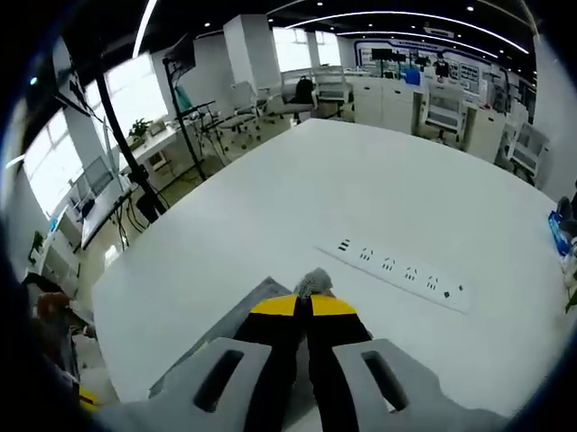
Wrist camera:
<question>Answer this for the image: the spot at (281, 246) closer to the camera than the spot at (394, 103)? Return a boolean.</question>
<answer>true</answer>
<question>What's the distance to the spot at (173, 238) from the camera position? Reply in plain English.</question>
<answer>About 42 cm from the camera.</answer>
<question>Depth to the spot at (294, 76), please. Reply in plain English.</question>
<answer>It's 214 cm away.</answer>
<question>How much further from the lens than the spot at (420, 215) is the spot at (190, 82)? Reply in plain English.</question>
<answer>274 cm, approximately.</answer>
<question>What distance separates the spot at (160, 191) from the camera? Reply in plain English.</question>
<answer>Maybe 236 cm.</answer>
